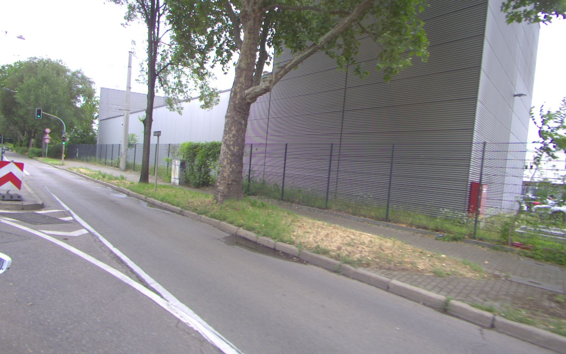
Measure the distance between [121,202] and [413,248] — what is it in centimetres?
1016

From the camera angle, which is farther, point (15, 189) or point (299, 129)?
point (299, 129)

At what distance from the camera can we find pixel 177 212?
10028 mm

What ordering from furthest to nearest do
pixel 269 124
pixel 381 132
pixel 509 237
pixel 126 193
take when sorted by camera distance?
pixel 269 124
pixel 126 193
pixel 381 132
pixel 509 237

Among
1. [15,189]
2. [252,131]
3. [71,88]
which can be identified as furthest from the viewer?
[71,88]

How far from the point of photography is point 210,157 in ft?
57.3

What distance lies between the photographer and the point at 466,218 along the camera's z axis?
354 inches

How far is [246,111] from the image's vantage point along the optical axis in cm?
915

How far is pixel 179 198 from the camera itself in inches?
455

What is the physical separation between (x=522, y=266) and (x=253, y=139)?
51.3 ft

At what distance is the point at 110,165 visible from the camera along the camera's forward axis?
107 feet

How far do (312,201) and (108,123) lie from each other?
150ft

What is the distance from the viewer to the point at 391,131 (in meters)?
12.6

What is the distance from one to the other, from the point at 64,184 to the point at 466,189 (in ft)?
60.9

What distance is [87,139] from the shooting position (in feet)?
194

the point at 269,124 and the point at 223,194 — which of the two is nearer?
the point at 223,194

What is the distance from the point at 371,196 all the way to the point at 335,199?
62.1 inches

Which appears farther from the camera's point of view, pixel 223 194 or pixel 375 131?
pixel 375 131

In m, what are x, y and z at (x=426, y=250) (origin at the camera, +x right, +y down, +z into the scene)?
(3.34, 1.48, 6.83)

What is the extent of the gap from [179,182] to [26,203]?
36.9 feet

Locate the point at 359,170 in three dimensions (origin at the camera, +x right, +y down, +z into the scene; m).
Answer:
(3.52, -0.66, 13.60)

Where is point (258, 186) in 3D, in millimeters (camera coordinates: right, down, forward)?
(-1526, 69, 16925)

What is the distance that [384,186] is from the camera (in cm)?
1272
